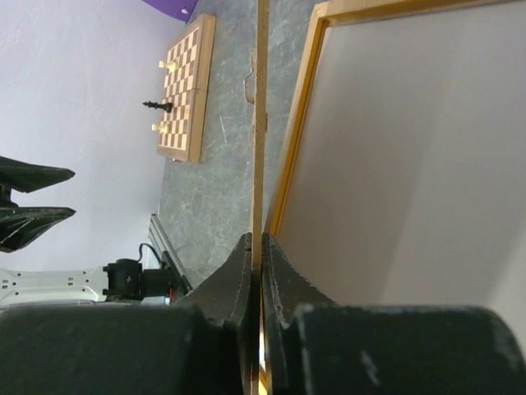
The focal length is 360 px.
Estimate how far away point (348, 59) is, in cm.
34.4
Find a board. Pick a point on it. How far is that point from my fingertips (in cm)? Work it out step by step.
Where the fingertips would meet: pixel (258, 239), depth ≈ 14.9 cm
Board: pixel (189, 55), depth ≈ 73.6 cm
Ahead = object depth - fingertip depth = 73.6 - 14.9 = 58.7 cm
Right of the fingertips ≈ -14.8 cm
Down from the fingertips ≈ -31.5 cm
Distance = sqrt(ahead^2 + right^2 + down^2) = sqrt(58.7^2 + (-14.8)^2 + (-31.5)^2) = 68.2 cm
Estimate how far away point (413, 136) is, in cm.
27.5
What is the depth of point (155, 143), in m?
1.003
